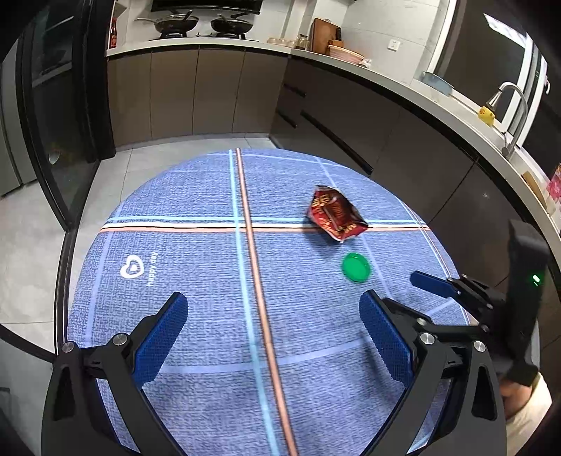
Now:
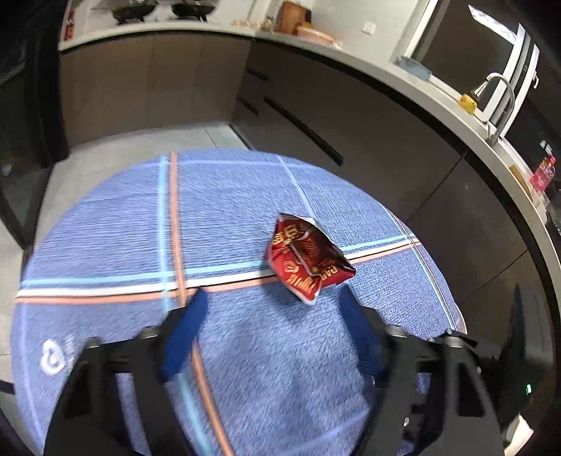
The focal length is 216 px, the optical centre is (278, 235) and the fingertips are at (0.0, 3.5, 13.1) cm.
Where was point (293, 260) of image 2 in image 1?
[325, 218]
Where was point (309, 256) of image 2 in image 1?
[336, 217]
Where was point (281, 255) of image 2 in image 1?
[317, 214]
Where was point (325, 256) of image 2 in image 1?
[348, 219]
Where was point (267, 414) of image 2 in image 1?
[302, 316]
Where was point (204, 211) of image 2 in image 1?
[263, 185]
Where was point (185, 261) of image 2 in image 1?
[251, 212]
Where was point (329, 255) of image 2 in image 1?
[351, 219]
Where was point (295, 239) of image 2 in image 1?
[327, 203]
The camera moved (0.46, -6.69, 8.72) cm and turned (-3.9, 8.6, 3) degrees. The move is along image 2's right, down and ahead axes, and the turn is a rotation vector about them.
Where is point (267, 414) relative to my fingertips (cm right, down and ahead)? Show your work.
In image 1: (302, 316)
Lens distortion: too large to triangulate
Estimated depth ≈ 11.8 cm
Right of the camera ≈ -0.8 cm
Down from the camera ≈ 13.2 cm
From the fingertips = (right, down, depth) − fingertips = (-0.8, 13.2, 11.8) − (0.0, 3.5, 13.1) = (-0.8, 9.7, -1.3) cm
If I closed now, would that point be between the fingertips? no
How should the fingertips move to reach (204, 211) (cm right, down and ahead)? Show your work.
In image 1: (263, 185)
Lens distortion: small
Without the rotation = (263, 185) rotated by (3.9, -8.6, -3) degrees = (226, 170)
Parallax in y = 170 − 211 = -41 px
Pixels from centre = 170 − 235 = -65 px
Depth = (focal length × move down − pixels from centre × move ahead) / parallax = (216 × (-6.69) − (-65) × 8.72) / (-41) = (-1445.04 − (-566.8)) / (-41) = -878.24 / (-41) = 21.4 cm
Right of the camera ≈ -7.6 cm
Down from the camera ≈ -2.5 cm
From the fingertips = (right, down, depth) − fingertips = (-7.6, -2.5, 21.4) − (0.0, 3.5, 13.1) = (-7.6, -6.0, 8.3) cm
If I closed now, would that point be between the fingertips? no
